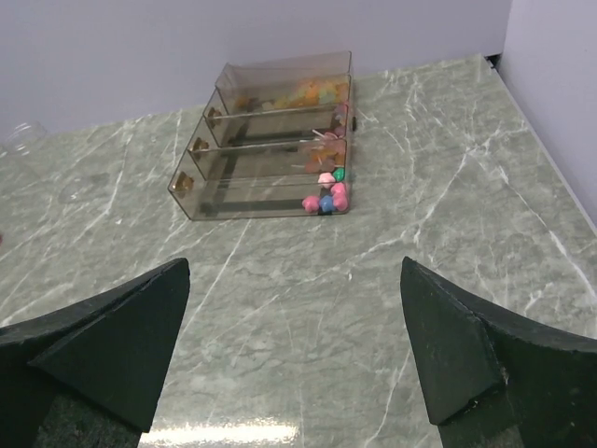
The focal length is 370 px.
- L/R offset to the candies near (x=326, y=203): Right: 3.0 centimetres.
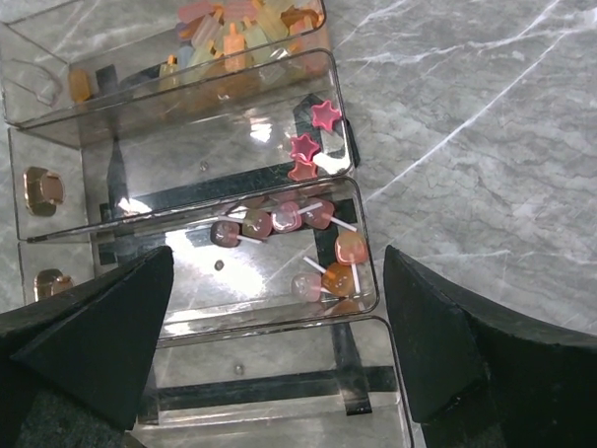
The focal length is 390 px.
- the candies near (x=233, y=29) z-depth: 29.0 centimetres.
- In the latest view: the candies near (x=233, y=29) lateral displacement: Left: 3.8 centimetres.
